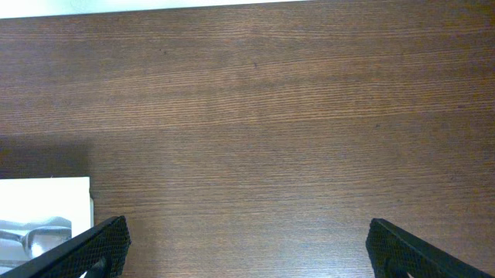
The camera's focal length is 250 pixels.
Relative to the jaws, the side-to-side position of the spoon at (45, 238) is 0.227 metres to the left.
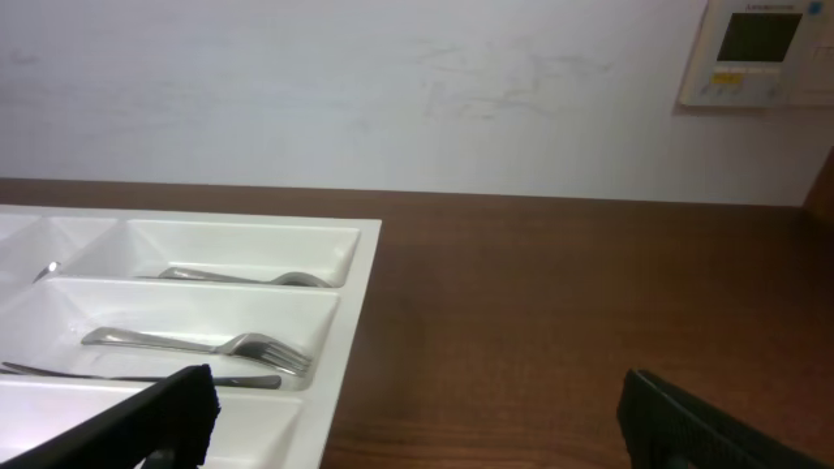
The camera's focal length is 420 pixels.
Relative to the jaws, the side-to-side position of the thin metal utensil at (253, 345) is 0.125 metres to the left.
